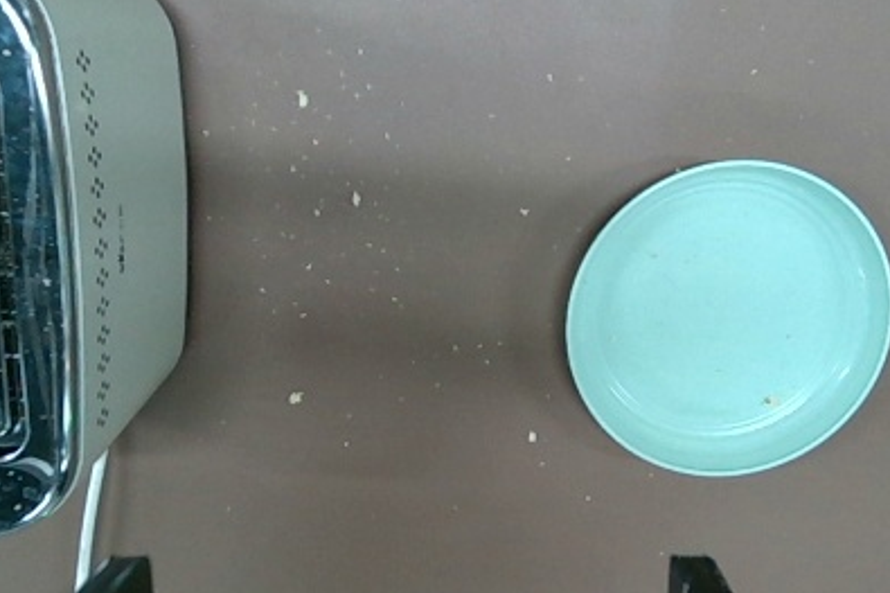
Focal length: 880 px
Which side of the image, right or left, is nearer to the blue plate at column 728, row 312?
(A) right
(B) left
(A) right
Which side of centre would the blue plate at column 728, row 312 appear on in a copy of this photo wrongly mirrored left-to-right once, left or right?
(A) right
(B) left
(B) left
